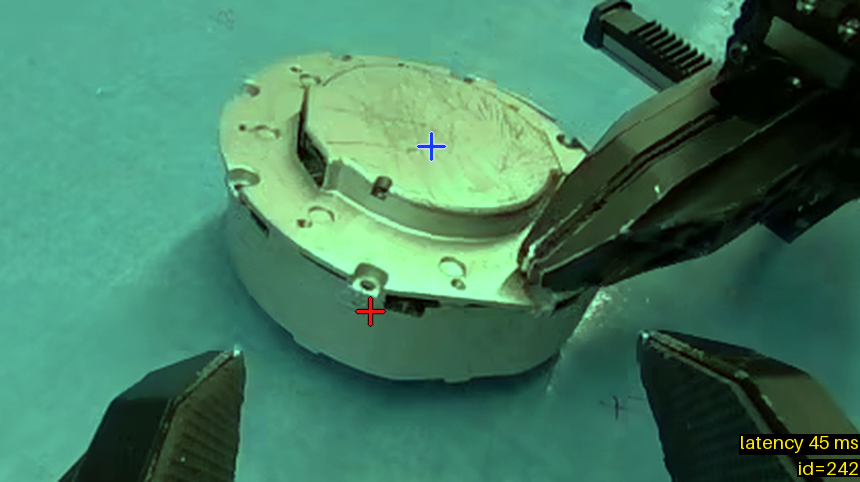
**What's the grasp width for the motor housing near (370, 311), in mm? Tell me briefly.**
In reality, the motor housing near (370, 311) is 69 mm wide.

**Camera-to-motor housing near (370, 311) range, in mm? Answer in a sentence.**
The motor housing near (370, 311) is at a depth of 163 mm.

